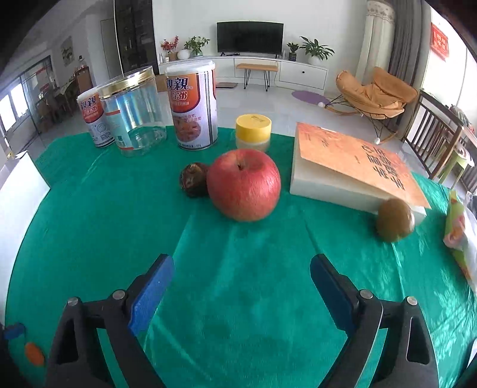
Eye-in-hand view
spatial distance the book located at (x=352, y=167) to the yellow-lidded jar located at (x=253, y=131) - 12 centimeters
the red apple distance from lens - 14 centimeters
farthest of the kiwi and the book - the book
